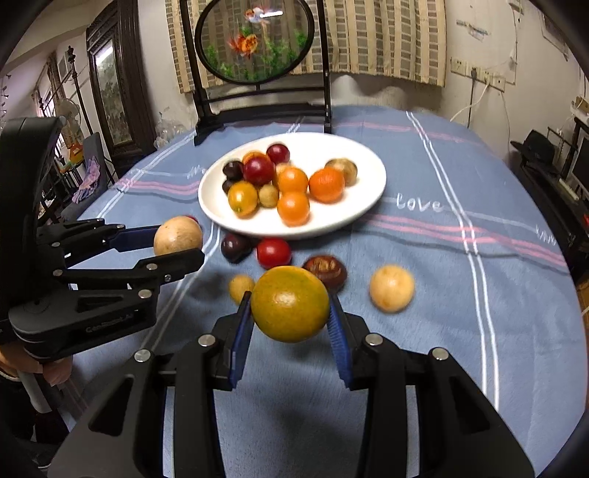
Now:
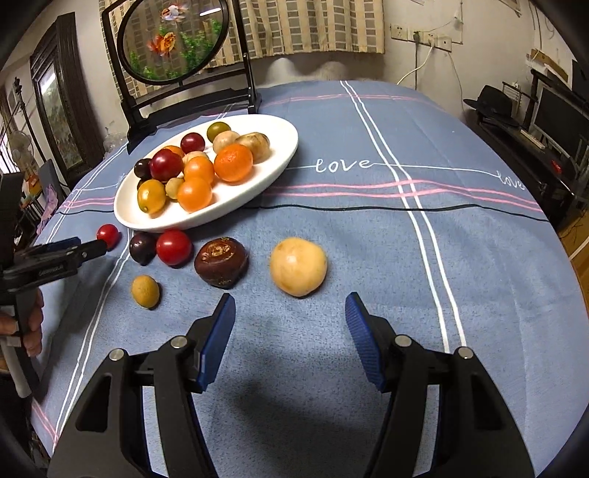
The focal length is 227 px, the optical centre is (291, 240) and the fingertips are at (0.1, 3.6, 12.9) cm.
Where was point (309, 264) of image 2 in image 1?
[406, 288]
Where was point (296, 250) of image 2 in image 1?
[397, 276]
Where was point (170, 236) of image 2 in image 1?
[273, 244]
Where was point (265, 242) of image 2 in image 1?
[359, 263]
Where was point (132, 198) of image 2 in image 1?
[216, 194]
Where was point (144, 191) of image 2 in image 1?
[238, 192]
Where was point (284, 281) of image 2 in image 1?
[385, 299]
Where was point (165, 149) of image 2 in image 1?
[258, 156]
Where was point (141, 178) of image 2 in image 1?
[228, 177]
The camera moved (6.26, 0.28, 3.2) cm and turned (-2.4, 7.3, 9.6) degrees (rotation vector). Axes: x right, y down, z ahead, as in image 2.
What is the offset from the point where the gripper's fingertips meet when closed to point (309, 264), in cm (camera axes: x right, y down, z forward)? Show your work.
Same point in image 1: (406, 288)
Lens distortion: too large to triangulate
Depth ≈ 13.9 cm
Right of the camera = (x - centre x) · depth / focal length = (309 - 291) · 13.9 / 227 = 1.1 cm
Down from the camera = (y - centre y) · depth / focal length = (264 - 240) · 13.9 / 227 = 1.5 cm
Offset = (right, down, depth) - fingertips = (1.1, 1.5, 13.9) - (0.1, 3.6, 12.9) = (1.0, -2.1, 1.0) cm
Between the fingers? no
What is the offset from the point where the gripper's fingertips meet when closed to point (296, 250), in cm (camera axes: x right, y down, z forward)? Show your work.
Same point in image 1: (397, 276)
Lens distortion: too large to triangulate
Depth ≈ 14.2 cm
Right of the camera = (x - centre x) · depth / focal length = (296 - 291) · 14.2 / 227 = 0.3 cm
Down from the camera = (y - centre y) · depth / focal length = (250 - 240) · 14.2 / 227 = 0.6 cm
Offset = (right, down, depth) - fingertips = (0.3, 0.6, 14.2) - (0.1, 3.6, 12.9) = (0.2, -3.0, 1.3) cm
Between the fingers? no
